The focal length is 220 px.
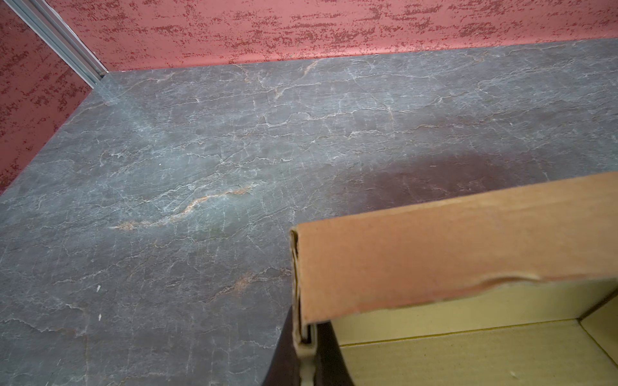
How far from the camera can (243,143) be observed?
30.1 cm

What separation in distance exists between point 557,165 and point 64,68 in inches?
31.42

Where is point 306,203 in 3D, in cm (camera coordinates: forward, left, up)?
(24.4, 0.0, -1.2)

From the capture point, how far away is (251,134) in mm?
307

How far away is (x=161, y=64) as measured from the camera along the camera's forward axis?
1.457ft

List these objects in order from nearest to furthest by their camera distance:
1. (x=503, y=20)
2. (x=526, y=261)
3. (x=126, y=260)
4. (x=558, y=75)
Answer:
(x=526, y=261) → (x=126, y=260) → (x=558, y=75) → (x=503, y=20)

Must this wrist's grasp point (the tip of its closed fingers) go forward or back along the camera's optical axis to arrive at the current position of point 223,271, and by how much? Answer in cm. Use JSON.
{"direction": "forward", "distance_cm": 12.5}

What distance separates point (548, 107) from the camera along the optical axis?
26.4cm

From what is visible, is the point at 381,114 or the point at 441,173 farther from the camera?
the point at 381,114

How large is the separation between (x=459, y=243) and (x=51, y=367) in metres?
0.337

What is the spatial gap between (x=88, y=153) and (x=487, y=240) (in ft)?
1.569

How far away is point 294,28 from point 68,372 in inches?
19.17

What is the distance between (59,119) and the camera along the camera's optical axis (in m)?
0.427

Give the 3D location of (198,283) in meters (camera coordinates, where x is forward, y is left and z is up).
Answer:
(0.216, 0.108, -0.086)

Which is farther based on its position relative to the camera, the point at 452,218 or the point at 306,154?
the point at 306,154

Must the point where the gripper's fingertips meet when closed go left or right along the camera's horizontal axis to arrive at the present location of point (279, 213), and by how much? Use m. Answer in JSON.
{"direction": "left", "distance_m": 0.030}

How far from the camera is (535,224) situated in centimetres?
7.0

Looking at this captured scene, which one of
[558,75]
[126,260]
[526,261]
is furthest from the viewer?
[558,75]

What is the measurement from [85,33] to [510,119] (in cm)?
72.2

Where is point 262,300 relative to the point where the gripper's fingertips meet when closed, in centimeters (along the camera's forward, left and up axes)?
(10.7, 4.0, -4.3)

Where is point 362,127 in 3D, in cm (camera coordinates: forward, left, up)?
(28.7, -7.4, 7.9)

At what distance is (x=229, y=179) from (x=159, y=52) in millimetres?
353

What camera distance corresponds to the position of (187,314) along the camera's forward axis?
20.4 centimetres

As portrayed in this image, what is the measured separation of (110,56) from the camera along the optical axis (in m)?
0.452

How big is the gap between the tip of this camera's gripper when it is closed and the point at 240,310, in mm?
132

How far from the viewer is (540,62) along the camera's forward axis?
0.301 meters

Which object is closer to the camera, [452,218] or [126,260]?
[452,218]
